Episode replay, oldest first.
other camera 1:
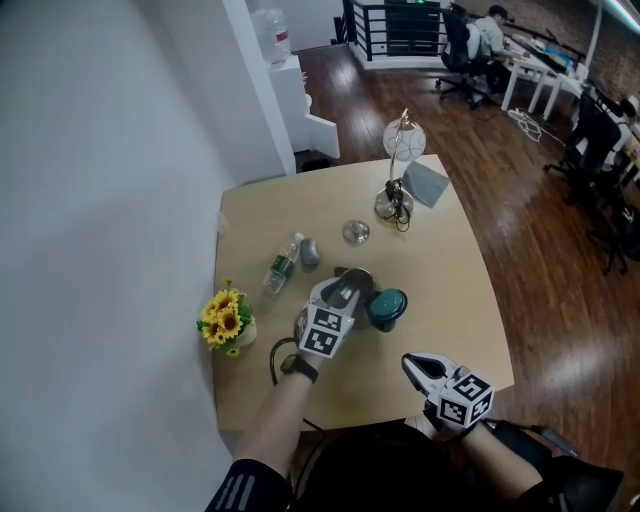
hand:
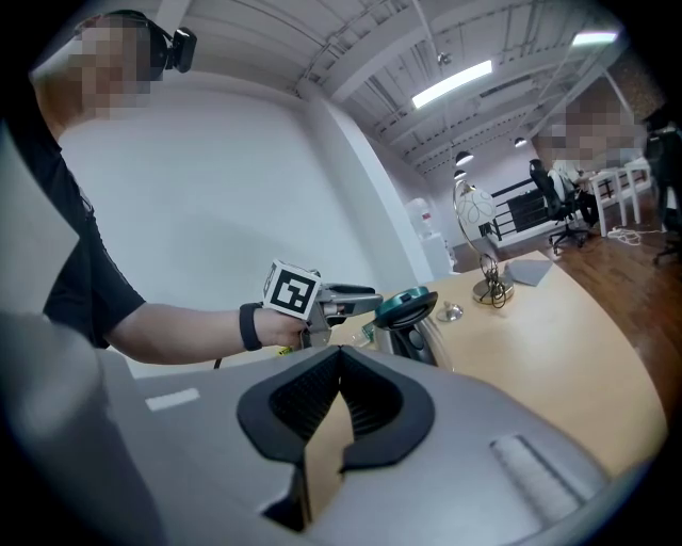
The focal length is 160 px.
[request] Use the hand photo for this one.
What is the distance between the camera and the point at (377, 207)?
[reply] 45.7 inches
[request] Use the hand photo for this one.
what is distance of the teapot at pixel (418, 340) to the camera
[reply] 7.9 inches
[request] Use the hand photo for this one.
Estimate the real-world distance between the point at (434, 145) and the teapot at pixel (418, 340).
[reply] 211.1 inches
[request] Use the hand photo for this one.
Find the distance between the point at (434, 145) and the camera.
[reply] 134.8 inches
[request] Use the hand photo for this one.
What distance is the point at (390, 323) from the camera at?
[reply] 7.4 inches
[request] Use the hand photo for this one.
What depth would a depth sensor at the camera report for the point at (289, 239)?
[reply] 30.9 inches
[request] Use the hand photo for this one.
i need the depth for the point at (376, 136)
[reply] 103.4 inches
